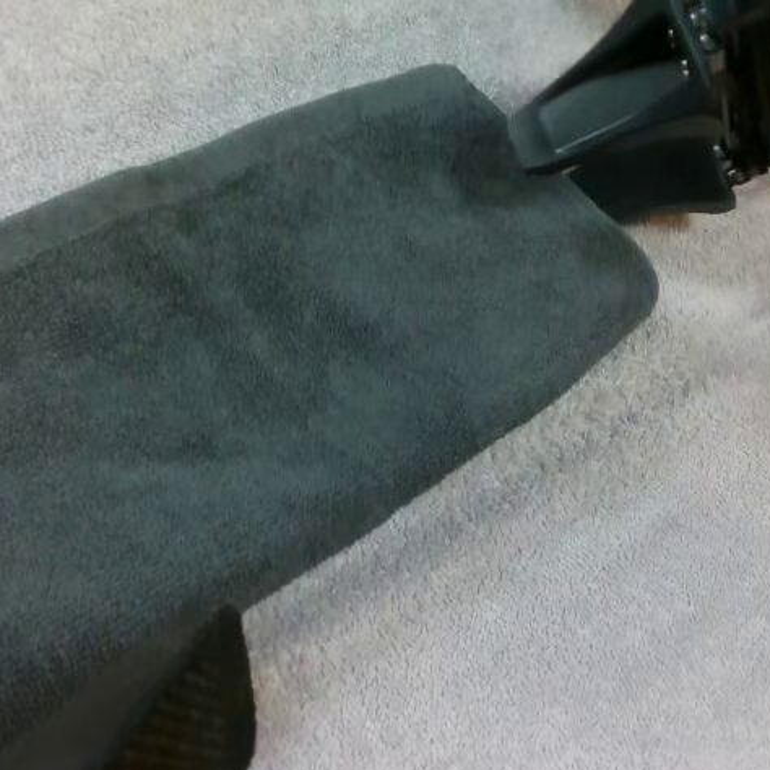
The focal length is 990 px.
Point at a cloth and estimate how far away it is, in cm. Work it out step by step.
Pixel: (218, 374)
Edges: (118, 174), (329, 554)
Apparent size = √((329 - 118)² + (554 - 174)²) = 435 px
Actual size ≈ 14.5 cm
Depth = focal length × actual size / apparent size = 990 × 14.5 / 435 = 33.0 cm
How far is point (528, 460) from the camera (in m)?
0.36
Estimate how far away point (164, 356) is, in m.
0.32
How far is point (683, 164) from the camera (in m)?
0.39
